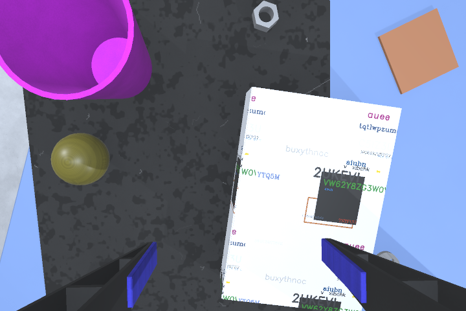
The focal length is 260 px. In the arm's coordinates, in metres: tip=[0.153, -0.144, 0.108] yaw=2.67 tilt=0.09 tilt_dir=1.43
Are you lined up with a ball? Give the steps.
Ball: at (80, 159)
Spot straight below the gripper: (229, 206)
Gap right in the picture ≈ -0.112 m
Gap up in the picture ≈ 0.053 m
Picture right, in the arm's axes = (cos(yaw), sin(yaw)) = (cos(2.67), sin(2.67)) = (-0.891, 0.454)
Picture up, in the arm's axes = (-sin(yaw), cos(yaw)) = (-0.454, -0.891)
Move = gap right × picture right + gap up × picture up = -0.112 × (-0.891, 0.454) + 0.053 × (-0.454, -0.891) = (0.076, -0.098) m
Target = tip + move = (0.153, -0.144) + (0.076, -0.098) = (0.229, -0.242) m
Length of the move = √(0.076² + (-0.098)²) = 0.124 m
Lined up (within 0.02 m)? 0.124 ≥ 0.02, so no
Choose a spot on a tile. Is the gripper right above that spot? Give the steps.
Tile: at (418, 51)
Spot straight below the gripper: (229, 206)
Gap right in the picture ≈ 0.170 m
Gap up in the picture ≈ 0.135 m
Picture right, in the arm's axes = (cos(yaw), sin(yaw)) = (cos(2.67), sin(2.67)) = (-0.891, 0.454)
Picture up, in the arm's axes = (-sin(yaw), cos(yaw)) = (-0.454, -0.891)
Move = gap right × picture right + gap up × picture up = 0.170 × (-0.891, 0.454) + 0.135 × (-0.454, -0.891) = (-0.213, -0.043) m
Target = tip + move = (0.153, -0.144) + (-0.213, -0.043) = (-0.060, -0.187) m
Length of the move = √((-0.213)² + (-0.043)²) = 0.217 m
Lined up (within 0.02 m)? 0.217 ≥ 0.02, so no
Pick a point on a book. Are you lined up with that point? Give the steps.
Book: at (303, 195)
Spot straight below the gripper: (229, 206)
Gap right in the picture ≈ 0.058 m
Gap up in the picture ≈ 0.017 m
Picture right, in the arm's axes = (cos(yaw), sin(yaw)) = (cos(2.67), sin(2.67)) = (-0.891, 0.454)
Picture up, in the arm's axes = (-sin(yaw), cos(yaw)) = (-0.454, -0.891)
Move = gap right × picture right + gap up × picture up = 0.058 × (-0.891, 0.454) + 0.017 × (-0.454, -0.891) = (-0.059, 0.011) m
Target = tip + move = (0.153, -0.144) + (-0.059, 0.011) = (0.094, -0.133) m
Length of the move = √((-0.059)² + 0.011²) = 0.060 m
Lined up (within 0.02 m)? 0.060 ≥ 0.02, so no
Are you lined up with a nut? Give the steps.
Nut: at (266, 9)
Spot straight below the gripper: (229, 206)
Gap right in the picture ≈ 0.035 m
Gap up in the picture ≈ 0.172 m
Picture right, in the arm's axes = (cos(yaw), sin(yaw)) = (cos(2.67), sin(2.67)) = (-0.891, 0.454)
Picture up, in the arm's axes = (-sin(yaw), cos(yaw)) = (-0.454, -0.891)
Move = gap right × picture right + gap up × picture up = 0.035 × (-0.891, 0.454) + 0.172 × (-0.454, -0.891) = (-0.109, -0.137) m
Target = tip + move = (0.153, -0.144) + (-0.109, -0.137) = (0.044, -0.281) m
Length of the move = √((-0.109)² + (-0.137)²) = 0.175 m
Lined up (within 0.02 m)? 0.175 ≥ 0.02, so no
